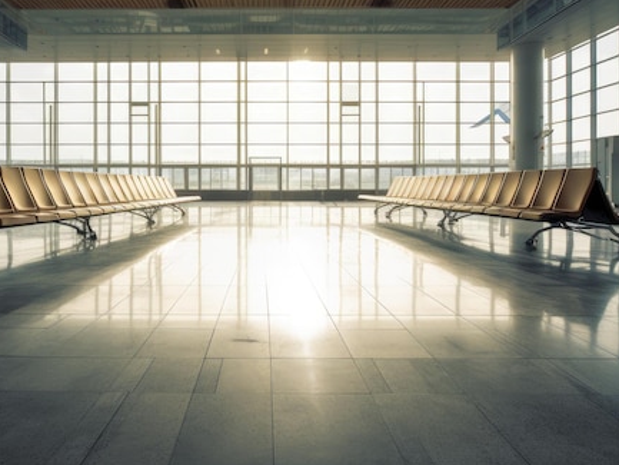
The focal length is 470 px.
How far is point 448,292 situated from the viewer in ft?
11.8

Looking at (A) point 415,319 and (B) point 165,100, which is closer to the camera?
(A) point 415,319

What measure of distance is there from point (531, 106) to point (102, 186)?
13.2m

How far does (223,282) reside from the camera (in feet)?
12.4

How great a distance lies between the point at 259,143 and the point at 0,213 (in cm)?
1739

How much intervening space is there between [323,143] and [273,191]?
11.5 feet

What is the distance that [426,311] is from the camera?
10.0ft

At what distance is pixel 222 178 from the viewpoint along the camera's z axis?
2280 cm

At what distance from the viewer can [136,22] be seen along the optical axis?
1555 cm

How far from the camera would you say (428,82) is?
73.4 ft

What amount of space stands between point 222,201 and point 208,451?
875 inches

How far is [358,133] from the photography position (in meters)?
22.7

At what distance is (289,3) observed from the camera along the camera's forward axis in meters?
14.5

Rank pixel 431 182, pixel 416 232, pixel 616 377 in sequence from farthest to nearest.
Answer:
pixel 431 182 > pixel 416 232 > pixel 616 377

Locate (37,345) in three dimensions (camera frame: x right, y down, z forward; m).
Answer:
(-1.34, 0.56, 2.19)

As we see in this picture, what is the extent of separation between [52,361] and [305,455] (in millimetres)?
1293

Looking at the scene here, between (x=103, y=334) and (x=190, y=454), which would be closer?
(x=190, y=454)

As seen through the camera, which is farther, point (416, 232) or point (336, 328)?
point (416, 232)

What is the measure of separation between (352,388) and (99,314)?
5.68 feet

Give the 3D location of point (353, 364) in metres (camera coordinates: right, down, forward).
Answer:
(0.19, 0.58, 2.11)

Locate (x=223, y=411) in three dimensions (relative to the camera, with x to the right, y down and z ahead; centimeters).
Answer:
(-30, 61, 161)

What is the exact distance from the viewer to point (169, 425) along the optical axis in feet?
4.90

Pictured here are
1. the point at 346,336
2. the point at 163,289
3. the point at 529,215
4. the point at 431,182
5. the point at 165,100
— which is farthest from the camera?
the point at 165,100
